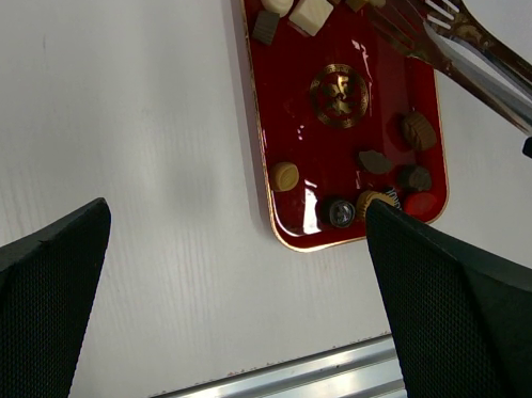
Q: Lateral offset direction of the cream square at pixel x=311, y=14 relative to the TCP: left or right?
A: Right
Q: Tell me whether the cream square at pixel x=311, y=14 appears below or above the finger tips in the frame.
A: Above
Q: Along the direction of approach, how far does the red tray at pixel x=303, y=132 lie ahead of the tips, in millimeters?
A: 159 mm
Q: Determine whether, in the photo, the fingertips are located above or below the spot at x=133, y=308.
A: Above
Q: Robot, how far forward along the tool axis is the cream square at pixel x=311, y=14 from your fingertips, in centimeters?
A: 22.1 cm
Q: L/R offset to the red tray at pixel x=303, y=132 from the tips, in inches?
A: 2.1 in right
